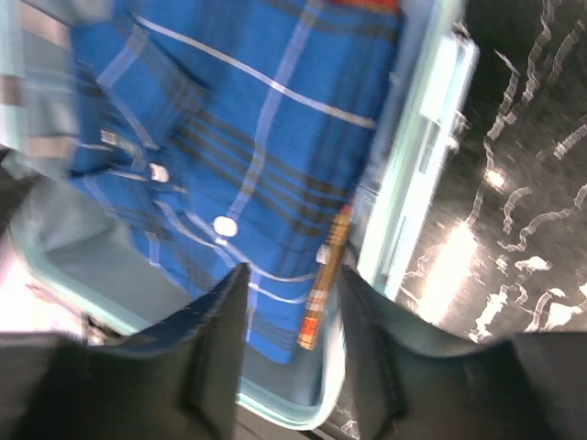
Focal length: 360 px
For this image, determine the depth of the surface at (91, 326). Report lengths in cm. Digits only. 58.8
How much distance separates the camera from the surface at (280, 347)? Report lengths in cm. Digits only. 28.9
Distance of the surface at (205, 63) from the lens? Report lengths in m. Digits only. 0.232
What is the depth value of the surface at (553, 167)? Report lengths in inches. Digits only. 11.0
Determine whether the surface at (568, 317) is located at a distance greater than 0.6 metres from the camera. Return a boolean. False
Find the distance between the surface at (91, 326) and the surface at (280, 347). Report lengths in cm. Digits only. 44.8
